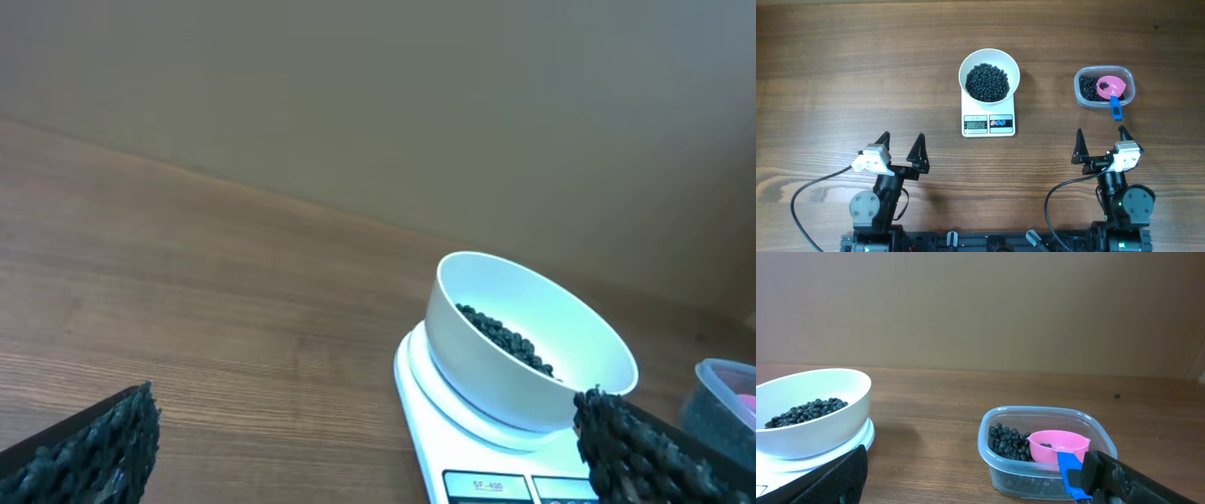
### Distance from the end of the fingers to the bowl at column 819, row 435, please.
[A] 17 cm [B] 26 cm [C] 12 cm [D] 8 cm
[B] 26 cm

